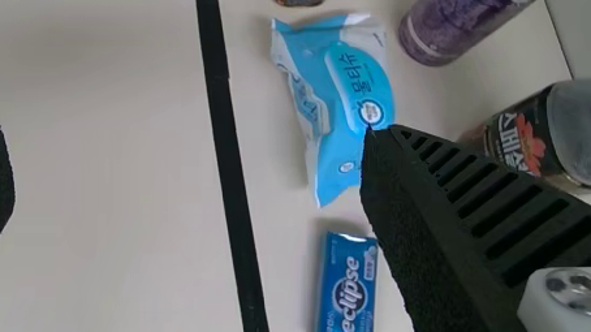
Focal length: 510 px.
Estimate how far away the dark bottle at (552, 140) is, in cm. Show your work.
True size: about 5.5 cm
Endpoints: (552, 85), (552, 176)
Size in pixels = 176 - 85 = 91 px
Depth = focal length * true size / size in pixels = 510 * 5.5 / 91 = 30.8 cm
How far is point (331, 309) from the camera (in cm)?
34.8
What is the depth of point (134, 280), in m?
0.358
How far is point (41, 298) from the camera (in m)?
0.348
